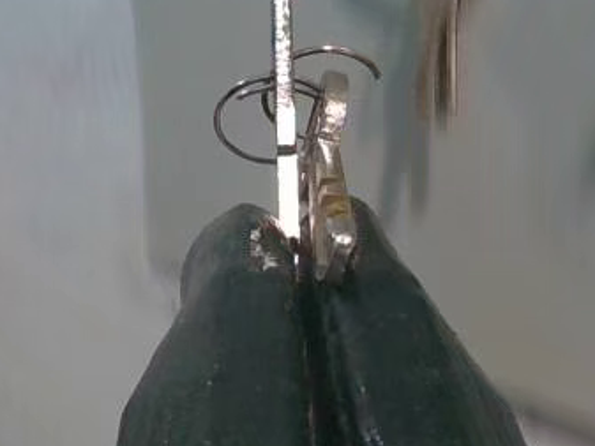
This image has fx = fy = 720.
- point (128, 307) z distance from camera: 10 inches
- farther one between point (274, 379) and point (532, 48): point (532, 48)
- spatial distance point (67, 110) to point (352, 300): 8 inches
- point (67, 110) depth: 10 inches
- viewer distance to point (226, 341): 3 inches
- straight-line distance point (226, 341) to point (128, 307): 8 inches
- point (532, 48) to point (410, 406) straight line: 4 inches
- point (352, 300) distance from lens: 3 inches
